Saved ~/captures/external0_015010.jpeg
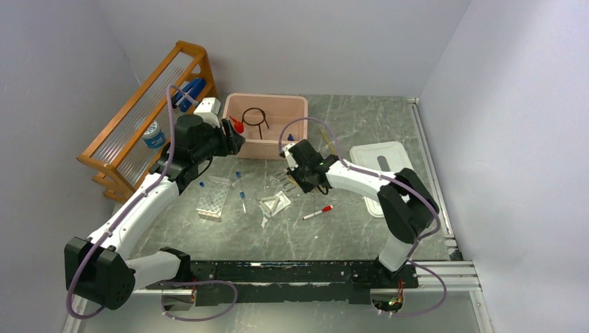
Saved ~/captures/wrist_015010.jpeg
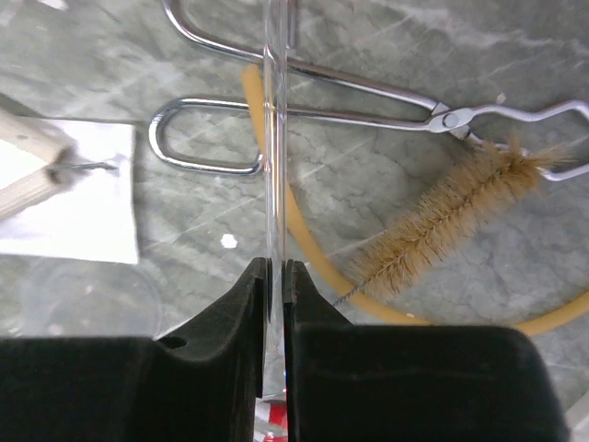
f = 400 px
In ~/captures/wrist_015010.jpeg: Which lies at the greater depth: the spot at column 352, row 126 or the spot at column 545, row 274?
the spot at column 545, row 274
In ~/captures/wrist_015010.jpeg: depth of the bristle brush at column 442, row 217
18 centimeters
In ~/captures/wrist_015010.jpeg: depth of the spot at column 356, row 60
16 centimeters
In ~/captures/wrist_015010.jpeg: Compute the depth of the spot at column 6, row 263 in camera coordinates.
17 centimeters
